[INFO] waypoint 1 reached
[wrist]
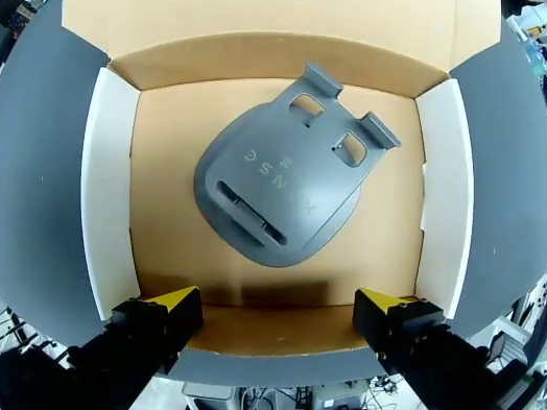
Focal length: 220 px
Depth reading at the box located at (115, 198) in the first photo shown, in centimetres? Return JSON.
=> {"value_cm": 10.2}
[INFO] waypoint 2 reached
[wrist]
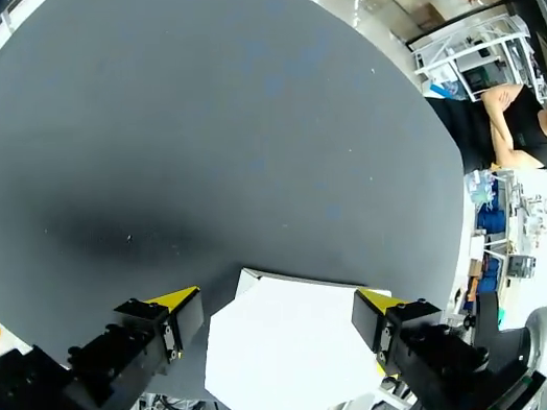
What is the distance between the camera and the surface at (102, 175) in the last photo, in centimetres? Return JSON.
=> {"value_cm": 15.8}
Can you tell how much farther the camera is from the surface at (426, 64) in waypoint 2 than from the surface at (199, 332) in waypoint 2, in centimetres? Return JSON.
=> {"value_cm": 165.9}
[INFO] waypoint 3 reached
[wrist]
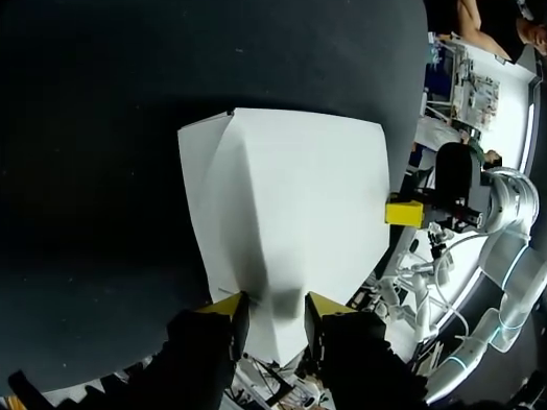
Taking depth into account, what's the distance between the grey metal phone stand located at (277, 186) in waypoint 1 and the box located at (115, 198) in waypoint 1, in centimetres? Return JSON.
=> {"value_cm": 9.2}
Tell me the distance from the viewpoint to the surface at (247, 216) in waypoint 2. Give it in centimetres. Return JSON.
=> {"value_cm": 21.6}
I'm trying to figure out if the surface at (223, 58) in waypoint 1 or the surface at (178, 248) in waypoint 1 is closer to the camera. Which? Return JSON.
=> {"value": "surface at (223, 58) in waypoint 1"}
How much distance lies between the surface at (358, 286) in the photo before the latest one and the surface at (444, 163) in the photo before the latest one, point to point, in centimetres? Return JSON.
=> {"value_cm": 45.1}
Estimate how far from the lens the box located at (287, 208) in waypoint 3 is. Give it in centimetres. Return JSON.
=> {"value_cm": 9.8}
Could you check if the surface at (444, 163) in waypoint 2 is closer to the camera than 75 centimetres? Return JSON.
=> {"value": true}
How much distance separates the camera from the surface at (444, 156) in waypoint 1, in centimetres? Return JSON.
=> {"value_cm": 9.4}
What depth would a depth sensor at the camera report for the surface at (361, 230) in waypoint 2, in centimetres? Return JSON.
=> {"value_cm": 28.2}
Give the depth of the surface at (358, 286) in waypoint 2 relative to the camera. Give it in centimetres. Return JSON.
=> {"value_cm": 26.0}
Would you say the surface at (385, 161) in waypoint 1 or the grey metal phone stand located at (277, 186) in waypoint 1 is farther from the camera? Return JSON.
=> {"value": "surface at (385, 161) in waypoint 1"}
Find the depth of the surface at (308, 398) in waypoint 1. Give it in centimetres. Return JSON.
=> {"value_cm": 72.5}
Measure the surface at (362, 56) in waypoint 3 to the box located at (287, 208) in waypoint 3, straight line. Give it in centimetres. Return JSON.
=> {"value_cm": 22.2}
